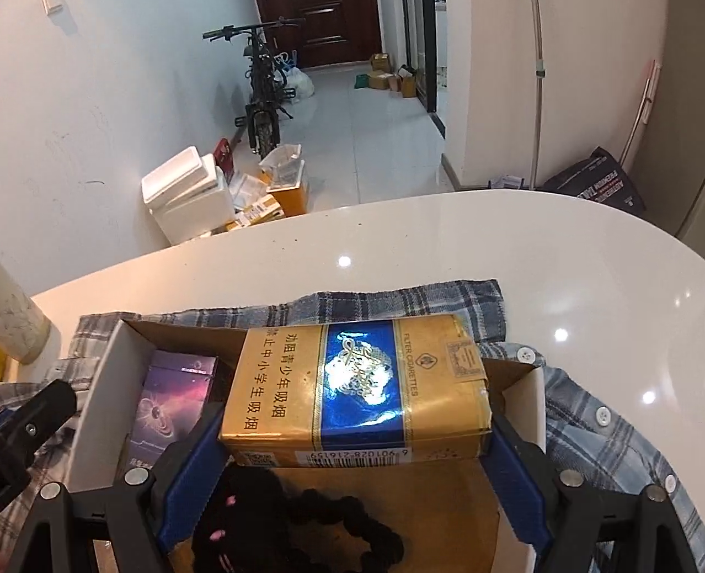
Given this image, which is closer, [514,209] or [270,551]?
[270,551]

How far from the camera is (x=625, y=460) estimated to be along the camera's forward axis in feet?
0.396

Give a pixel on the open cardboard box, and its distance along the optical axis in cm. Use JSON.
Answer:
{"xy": [536, 397], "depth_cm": 12.2}

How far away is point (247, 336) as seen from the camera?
0.121 metres

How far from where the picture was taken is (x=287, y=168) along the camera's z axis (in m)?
1.345

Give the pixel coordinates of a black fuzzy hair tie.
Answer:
[297, 537]

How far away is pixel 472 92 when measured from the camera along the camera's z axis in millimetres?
1049

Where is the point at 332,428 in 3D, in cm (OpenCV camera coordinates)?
(-0.6, 4.0, 9.0)

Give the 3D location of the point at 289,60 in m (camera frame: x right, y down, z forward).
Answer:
(-0.494, -1.821, 2.245)

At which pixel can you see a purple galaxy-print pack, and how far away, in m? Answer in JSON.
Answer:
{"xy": [170, 405], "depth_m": 0.162}

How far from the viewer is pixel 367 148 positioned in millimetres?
1852

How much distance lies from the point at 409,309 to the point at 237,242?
168mm

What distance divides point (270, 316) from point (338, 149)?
6.057 ft

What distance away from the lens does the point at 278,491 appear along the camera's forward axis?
127mm

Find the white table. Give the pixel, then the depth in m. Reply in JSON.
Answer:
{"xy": [599, 278], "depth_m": 0.228}

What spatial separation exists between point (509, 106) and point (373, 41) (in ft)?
9.008

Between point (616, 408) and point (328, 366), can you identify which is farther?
point (616, 408)

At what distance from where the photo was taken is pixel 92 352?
0.750 ft

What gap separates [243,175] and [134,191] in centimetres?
60.8

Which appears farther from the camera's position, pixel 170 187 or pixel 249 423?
pixel 170 187

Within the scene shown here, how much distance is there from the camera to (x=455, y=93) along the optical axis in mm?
1210
